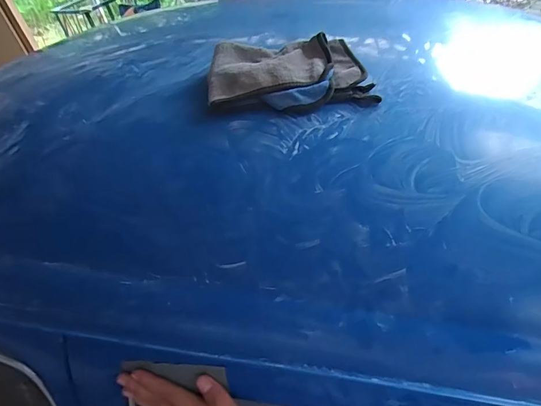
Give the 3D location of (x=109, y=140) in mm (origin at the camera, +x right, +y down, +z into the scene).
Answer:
(-199, -77, 477)

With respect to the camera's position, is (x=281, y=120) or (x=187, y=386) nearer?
(x=187, y=386)

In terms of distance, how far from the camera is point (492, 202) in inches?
14.00

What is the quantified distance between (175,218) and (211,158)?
0.265ft

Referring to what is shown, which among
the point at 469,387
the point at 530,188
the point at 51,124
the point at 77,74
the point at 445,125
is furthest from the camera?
the point at 77,74

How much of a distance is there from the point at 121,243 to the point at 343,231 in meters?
0.238

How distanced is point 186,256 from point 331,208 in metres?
0.159

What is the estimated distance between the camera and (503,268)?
1.060 feet

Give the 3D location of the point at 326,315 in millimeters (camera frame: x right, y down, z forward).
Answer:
(53, 106, 342)

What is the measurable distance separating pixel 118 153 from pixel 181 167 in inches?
3.39

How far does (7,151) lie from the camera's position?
52.1cm

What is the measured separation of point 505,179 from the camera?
0.370 meters

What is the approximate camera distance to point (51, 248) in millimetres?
433

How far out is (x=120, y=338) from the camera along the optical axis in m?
0.384

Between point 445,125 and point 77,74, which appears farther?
point 77,74

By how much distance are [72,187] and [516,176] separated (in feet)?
1.638

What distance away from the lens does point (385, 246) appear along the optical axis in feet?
1.145

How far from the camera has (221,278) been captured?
14.63 inches

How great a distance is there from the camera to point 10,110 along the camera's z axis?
573 millimetres

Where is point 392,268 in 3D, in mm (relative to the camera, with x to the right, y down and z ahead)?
(116, 63, 340)

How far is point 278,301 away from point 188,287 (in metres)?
0.094

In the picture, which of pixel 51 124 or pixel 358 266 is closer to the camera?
pixel 358 266

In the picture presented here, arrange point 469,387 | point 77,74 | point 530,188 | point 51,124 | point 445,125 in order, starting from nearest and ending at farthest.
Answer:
point 469,387, point 530,188, point 445,125, point 51,124, point 77,74
